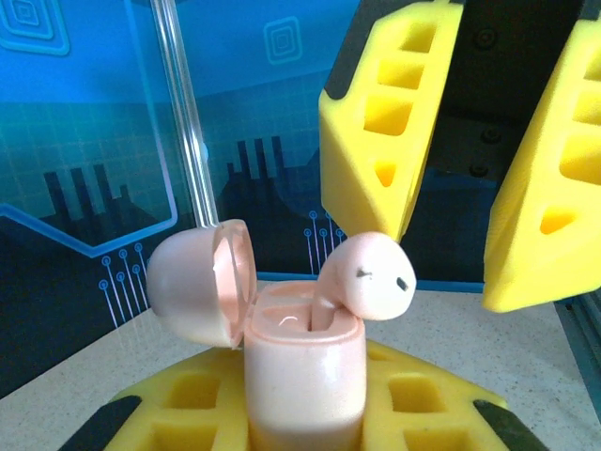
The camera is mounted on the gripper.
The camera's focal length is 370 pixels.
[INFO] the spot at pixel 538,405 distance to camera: 36.8 centimeters
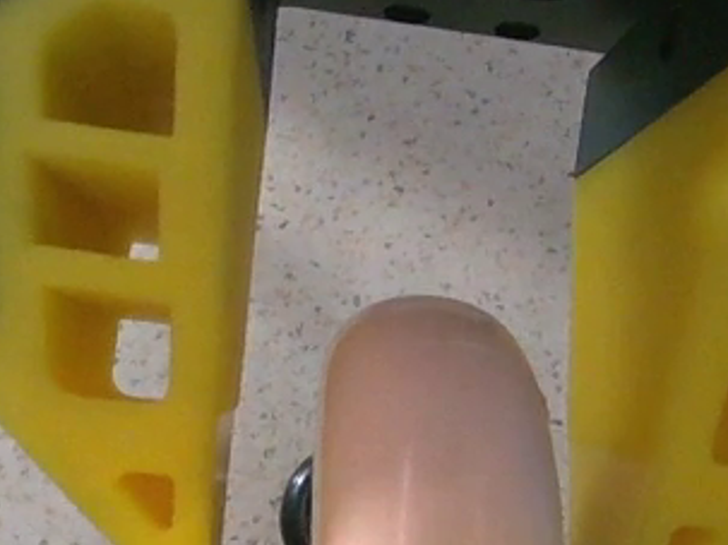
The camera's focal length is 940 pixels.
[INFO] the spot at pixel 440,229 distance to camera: 34.9 centimeters
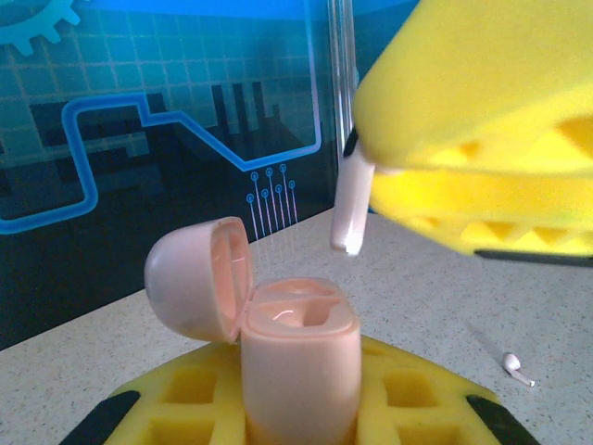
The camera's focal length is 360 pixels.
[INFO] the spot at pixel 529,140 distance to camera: 4.9 centimeters
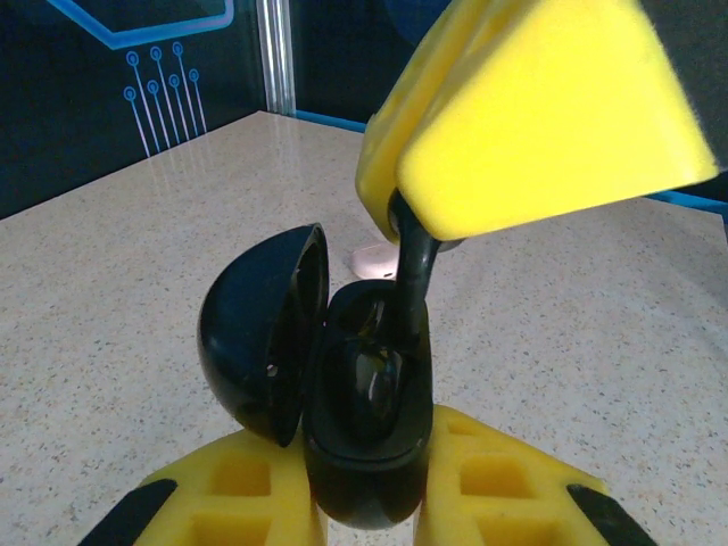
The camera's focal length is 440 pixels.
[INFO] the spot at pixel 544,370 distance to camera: 33.0 centimeters
